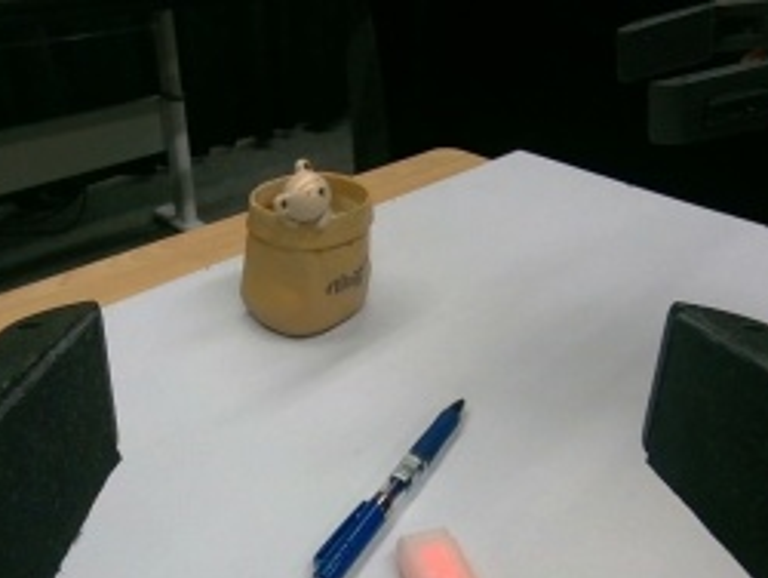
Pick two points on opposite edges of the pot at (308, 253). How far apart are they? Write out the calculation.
True size ≈ 7.5 cm
Edges: (245, 250), (368, 256)
Size in the image = √((368 − 245)² + (256 − 250)²) = 123 px
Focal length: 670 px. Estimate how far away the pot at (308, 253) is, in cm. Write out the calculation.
Depth = focal length × true size ÷ size in the image = 670 × 7.5 ÷ 123 = 40.9 cm
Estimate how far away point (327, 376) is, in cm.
39.1
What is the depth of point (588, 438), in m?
0.352
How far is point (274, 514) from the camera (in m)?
0.307
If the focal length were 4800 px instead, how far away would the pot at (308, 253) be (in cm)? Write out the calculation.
Depth = focal length × true size ÷ size in the image = 4800 × 7.5 ÷ 123 = 292.7 cm
